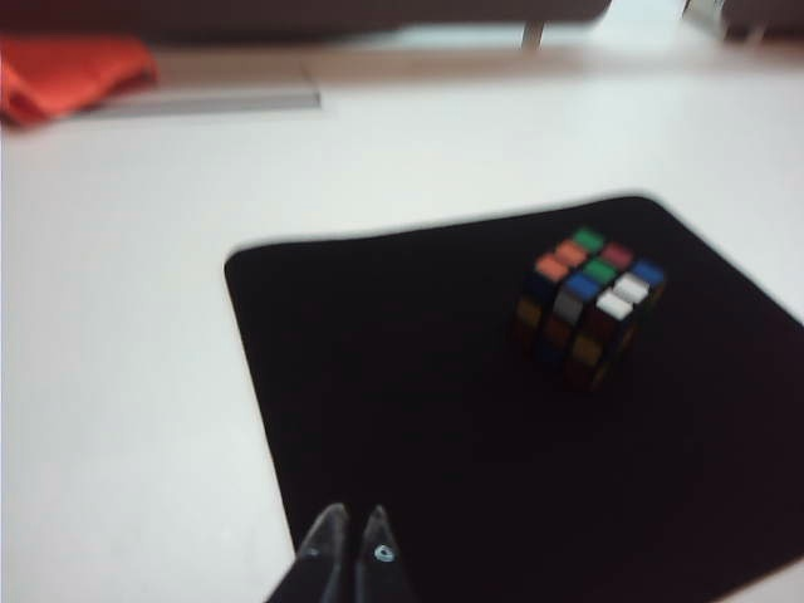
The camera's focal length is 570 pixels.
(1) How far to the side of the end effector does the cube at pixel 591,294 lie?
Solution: Right 100 mm
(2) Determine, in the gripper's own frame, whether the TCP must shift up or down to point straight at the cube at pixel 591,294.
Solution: Down
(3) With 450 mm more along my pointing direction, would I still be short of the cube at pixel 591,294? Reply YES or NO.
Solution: NO
